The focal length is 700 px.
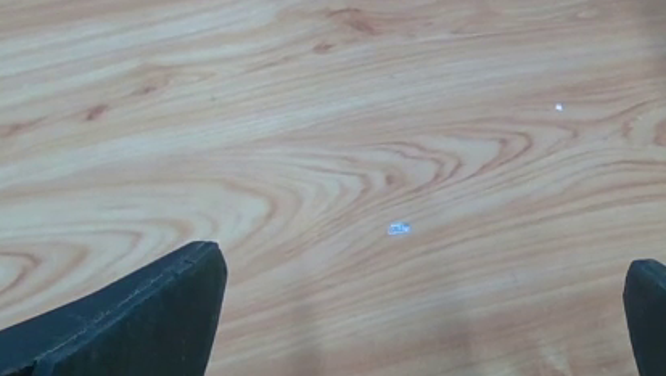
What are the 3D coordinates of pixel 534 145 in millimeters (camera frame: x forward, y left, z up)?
(261, -78, 16)

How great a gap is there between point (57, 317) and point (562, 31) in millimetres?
245

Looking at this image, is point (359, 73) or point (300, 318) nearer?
point (300, 318)

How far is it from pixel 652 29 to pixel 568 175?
88mm

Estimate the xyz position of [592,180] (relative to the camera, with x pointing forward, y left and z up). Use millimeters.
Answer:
(249, -97, 3)

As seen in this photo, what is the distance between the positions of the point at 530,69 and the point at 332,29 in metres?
0.088

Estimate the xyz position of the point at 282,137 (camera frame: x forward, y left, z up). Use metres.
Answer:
(0.278, 0.019, 0.020)

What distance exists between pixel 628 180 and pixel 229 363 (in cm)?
15.5

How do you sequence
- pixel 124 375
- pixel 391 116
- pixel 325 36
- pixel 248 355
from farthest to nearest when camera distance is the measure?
pixel 325 36 → pixel 391 116 → pixel 248 355 → pixel 124 375

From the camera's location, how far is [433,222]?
0.249 meters

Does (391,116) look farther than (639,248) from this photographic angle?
Yes

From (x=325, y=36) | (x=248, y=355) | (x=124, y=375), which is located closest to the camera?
(x=124, y=375)

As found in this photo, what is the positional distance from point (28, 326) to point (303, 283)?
0.142m

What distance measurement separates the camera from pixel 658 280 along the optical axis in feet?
0.399

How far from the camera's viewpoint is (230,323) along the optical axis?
0.783 feet

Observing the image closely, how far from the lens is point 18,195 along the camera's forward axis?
0.918 feet

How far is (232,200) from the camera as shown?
266 millimetres

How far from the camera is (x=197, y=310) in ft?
0.456

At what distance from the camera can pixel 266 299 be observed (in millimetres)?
242

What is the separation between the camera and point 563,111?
10.53 inches

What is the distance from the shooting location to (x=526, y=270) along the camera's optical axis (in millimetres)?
234

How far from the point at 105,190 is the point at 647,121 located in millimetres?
211

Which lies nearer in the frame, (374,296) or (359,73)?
(374,296)
